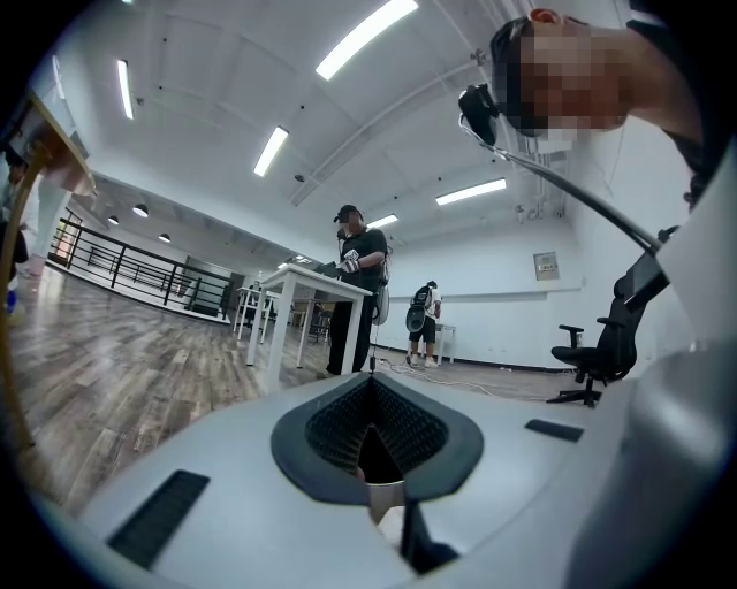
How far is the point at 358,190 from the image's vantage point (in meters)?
3.637

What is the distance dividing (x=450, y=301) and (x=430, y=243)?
1.675 metres

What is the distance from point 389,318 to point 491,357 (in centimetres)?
273.0

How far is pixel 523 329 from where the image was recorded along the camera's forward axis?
8.646ft

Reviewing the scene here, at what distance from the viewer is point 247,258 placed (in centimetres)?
591.8

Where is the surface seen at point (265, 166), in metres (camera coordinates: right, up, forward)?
(-1.761, 2.128, 2.318)

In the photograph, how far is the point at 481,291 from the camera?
3.301m

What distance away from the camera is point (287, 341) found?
3.110 m

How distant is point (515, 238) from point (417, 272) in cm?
245.4

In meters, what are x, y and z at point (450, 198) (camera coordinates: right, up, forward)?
(1.417, 1.613, 2.651)

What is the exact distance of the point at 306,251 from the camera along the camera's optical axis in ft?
14.997

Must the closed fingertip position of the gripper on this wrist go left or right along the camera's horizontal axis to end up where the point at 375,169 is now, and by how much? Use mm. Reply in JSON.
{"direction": "right", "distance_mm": 127}

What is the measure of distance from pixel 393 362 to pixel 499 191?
3.775m

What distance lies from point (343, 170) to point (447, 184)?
6.931 ft

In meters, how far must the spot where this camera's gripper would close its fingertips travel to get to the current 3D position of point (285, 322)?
0.875

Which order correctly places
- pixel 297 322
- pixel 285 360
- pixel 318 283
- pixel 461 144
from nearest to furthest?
pixel 318 283 < pixel 285 360 < pixel 461 144 < pixel 297 322

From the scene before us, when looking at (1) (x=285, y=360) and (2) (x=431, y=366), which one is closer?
(1) (x=285, y=360)

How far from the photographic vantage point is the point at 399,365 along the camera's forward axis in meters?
2.548

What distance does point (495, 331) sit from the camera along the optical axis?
2.981 metres

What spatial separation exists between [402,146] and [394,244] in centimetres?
300.4

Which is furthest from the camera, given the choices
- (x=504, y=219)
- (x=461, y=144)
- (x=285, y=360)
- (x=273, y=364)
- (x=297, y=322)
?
(x=297, y=322)

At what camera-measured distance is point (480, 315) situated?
10.699 ft

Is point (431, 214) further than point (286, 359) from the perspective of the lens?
Yes

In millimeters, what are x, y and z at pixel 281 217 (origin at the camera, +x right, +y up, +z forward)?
(-2290, 1917, 4076)

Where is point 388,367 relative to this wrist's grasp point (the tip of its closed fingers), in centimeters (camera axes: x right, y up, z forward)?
(26.1, -100.8, 216.8)

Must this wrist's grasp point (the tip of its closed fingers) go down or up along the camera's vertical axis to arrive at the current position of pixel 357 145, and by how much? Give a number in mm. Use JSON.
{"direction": "up", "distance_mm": 2647}

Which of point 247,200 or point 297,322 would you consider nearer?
point 247,200
